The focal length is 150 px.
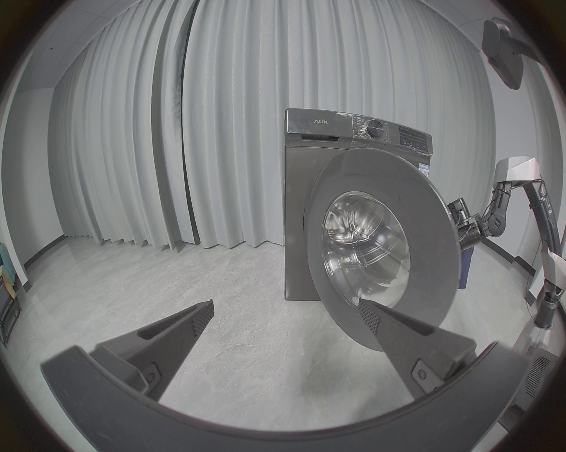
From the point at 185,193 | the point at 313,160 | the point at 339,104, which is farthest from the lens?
the point at 185,193

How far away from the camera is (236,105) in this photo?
2.679 feet

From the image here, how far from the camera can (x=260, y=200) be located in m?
1.117

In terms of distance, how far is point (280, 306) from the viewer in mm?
720

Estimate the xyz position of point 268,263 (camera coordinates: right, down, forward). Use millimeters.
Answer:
(-95, 265, 1050)

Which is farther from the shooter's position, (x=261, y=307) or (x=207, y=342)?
(x=261, y=307)

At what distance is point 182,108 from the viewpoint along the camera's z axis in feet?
2.571

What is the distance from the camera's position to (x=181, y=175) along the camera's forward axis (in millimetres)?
946

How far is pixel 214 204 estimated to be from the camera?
3.566ft

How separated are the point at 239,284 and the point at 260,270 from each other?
0.580 feet

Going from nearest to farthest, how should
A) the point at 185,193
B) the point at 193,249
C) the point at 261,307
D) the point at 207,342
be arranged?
the point at 207,342
the point at 261,307
the point at 185,193
the point at 193,249

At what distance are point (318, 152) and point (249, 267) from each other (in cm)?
83.4

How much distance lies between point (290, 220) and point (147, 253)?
1366mm

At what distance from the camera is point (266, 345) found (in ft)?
1.732

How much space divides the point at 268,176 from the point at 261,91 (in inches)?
23.37

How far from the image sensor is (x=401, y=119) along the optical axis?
840mm

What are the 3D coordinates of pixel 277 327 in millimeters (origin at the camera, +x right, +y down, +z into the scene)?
(-20, 457, 607)

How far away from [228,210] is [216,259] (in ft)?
1.235

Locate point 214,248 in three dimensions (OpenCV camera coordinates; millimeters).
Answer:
(-566, 195, 1216)

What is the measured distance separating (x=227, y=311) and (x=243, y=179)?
819 mm

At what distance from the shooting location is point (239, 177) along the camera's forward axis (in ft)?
3.385

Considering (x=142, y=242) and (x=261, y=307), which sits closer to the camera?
(x=261, y=307)

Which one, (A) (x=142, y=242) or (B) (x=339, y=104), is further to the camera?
(A) (x=142, y=242)
